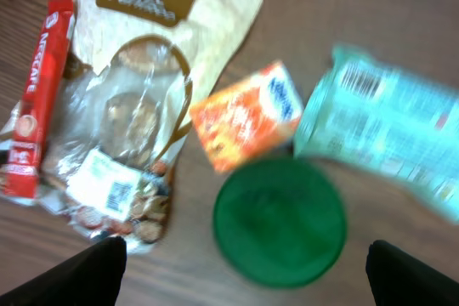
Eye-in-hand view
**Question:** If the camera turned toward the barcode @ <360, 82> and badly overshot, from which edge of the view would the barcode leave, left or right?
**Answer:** left

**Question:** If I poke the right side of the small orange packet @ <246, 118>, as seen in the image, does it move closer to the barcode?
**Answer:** no

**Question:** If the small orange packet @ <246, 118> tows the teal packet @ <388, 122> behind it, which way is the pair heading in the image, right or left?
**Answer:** left

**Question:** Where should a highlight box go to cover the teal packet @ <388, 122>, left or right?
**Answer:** right

